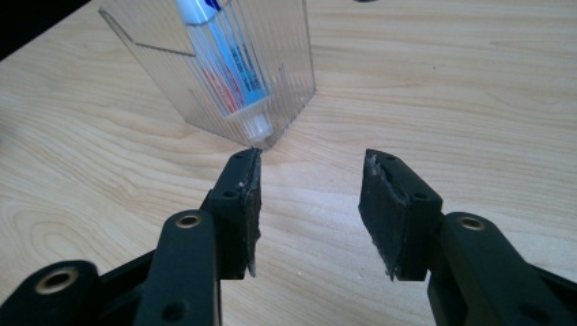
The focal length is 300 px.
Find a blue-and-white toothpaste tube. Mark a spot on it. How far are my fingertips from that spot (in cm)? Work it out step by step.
Where the fingertips would meet: pixel (311, 180), depth ≈ 11.2 cm
Blue-and-white toothpaste tube: pixel (232, 69), depth ≈ 16.9 cm
Forward = object depth - fingertip depth = 16.9 - 11.2 = 5.7 cm
Right of the fingertips ≈ -4.1 cm
Down from the fingertips ≈ -6.0 cm
Distance = √(forward² + right² + down²) = √(5.7² + (-4.1)² + (-6.0)²) = 9.2 cm
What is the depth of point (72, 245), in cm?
21.6
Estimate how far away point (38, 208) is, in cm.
24.8
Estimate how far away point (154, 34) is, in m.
0.221
